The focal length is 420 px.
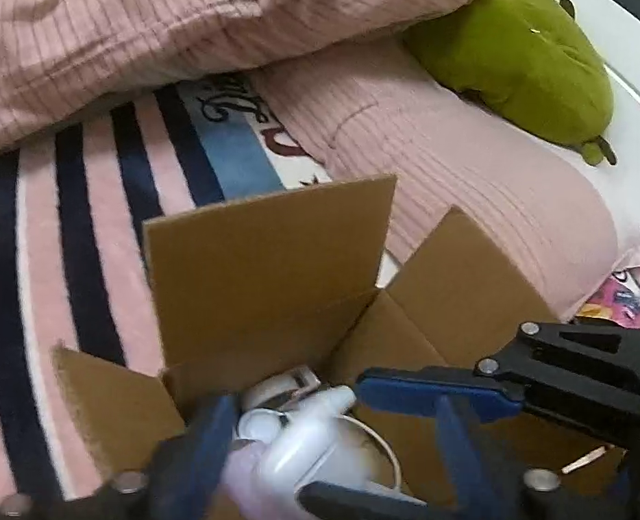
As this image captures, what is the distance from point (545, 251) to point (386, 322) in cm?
21.8

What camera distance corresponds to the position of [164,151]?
41.5 centimetres

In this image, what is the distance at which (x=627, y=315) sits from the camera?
0.413 meters

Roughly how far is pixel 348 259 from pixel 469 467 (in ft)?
0.464

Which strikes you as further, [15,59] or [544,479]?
[15,59]

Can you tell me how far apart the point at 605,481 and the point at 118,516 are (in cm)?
18.5

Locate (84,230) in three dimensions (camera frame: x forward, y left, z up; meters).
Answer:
(0.322, 0.203, 0.028)

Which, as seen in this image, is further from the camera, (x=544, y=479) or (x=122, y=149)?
(x=122, y=149)

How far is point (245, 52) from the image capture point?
444 mm

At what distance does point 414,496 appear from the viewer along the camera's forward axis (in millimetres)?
261

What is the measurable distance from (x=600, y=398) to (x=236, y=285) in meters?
0.146

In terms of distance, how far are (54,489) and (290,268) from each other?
0.205m

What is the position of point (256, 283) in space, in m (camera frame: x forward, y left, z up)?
(0.183, 0.028, -0.010)

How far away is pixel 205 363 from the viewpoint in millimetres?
188

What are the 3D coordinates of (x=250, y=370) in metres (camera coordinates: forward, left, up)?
(0.229, 0.040, -0.062)

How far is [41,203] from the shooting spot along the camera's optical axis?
324 mm

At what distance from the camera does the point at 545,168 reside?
0.458 metres

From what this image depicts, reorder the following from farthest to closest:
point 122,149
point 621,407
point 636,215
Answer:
point 636,215
point 122,149
point 621,407

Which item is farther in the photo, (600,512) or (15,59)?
(15,59)

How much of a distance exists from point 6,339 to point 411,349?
28.2cm

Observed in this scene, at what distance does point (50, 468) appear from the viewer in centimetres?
20.1

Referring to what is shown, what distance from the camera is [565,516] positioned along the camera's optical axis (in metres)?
0.058

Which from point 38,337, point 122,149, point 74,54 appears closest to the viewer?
point 38,337
